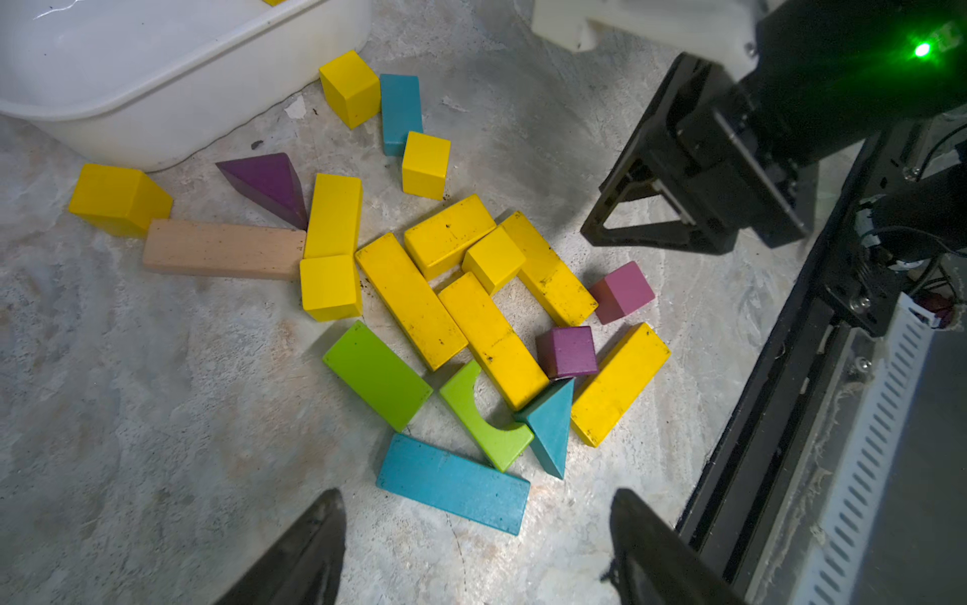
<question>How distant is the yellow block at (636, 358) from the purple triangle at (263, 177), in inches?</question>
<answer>10.7 in</answer>
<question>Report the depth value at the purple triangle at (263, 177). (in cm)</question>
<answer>21.2 cm</answer>
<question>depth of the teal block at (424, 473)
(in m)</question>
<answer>0.201 m</answer>
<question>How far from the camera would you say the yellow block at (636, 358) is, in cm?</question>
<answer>24.1 cm</answer>
